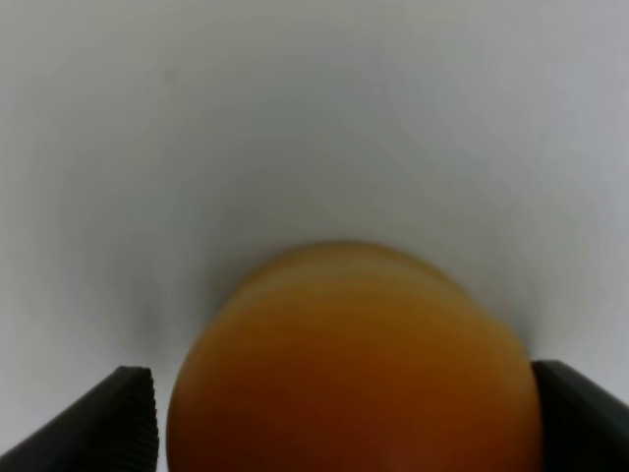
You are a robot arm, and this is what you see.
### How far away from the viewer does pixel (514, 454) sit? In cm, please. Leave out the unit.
9.6

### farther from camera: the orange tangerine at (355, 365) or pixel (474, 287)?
pixel (474, 287)

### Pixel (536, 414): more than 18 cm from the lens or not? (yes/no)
no

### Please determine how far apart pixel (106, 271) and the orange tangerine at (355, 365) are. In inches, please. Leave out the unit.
2.7

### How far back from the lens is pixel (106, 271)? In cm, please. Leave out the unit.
13.4

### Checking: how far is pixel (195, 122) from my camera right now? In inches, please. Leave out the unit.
4.6

